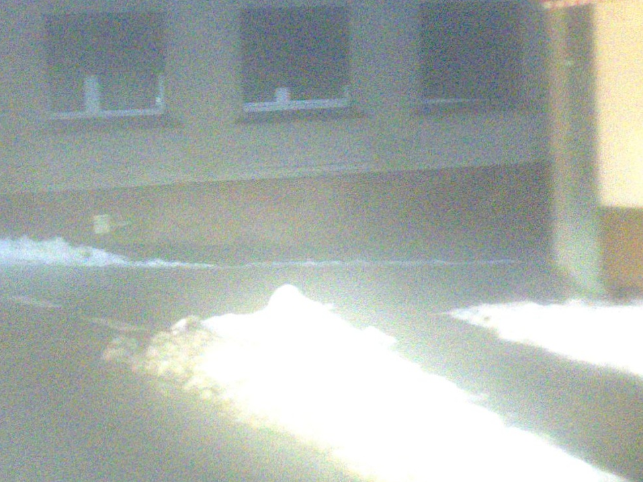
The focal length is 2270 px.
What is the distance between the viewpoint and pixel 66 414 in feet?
42.2

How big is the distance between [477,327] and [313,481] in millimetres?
5744

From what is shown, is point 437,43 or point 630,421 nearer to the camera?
point 630,421

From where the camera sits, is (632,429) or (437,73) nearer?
(632,429)

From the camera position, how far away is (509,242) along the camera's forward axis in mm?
33388

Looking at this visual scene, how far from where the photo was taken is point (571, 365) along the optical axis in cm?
1316

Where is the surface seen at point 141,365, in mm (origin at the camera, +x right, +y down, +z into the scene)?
(-1222, 844, 15407)

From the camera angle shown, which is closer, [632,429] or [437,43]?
[632,429]

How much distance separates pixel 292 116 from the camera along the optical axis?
3170 centimetres

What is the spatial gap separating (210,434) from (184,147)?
1914 centimetres

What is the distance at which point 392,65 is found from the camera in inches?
1275

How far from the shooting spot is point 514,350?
14.8 metres

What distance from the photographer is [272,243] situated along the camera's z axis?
31602 mm

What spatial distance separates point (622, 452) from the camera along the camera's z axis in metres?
10.2

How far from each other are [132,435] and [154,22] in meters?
19.3

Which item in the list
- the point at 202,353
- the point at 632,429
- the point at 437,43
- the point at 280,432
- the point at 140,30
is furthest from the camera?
the point at 437,43

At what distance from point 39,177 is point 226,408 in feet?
57.0

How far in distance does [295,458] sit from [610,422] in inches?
61.0

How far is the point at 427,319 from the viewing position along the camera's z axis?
17.2 metres

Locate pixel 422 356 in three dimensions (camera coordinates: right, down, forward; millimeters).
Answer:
(622, 709, 14089)

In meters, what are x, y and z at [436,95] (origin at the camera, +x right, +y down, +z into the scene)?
(1.65, -2.08, 32.72)

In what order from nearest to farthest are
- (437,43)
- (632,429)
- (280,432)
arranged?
(632,429) → (280,432) → (437,43)

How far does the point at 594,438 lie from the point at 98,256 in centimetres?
1818
